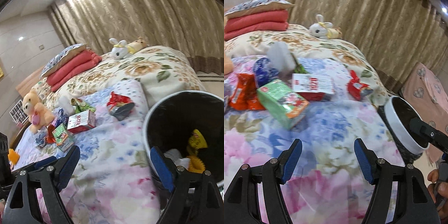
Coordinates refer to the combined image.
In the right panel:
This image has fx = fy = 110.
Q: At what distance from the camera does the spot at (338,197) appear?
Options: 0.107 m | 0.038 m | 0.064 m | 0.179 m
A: 0.107 m
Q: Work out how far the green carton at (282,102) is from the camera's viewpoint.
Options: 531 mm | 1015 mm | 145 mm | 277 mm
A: 145 mm
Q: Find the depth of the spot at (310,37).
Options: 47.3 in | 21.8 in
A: 21.8 in
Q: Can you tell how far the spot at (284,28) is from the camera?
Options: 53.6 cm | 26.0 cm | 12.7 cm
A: 53.6 cm
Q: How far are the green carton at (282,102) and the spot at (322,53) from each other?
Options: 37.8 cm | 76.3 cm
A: 37.8 cm
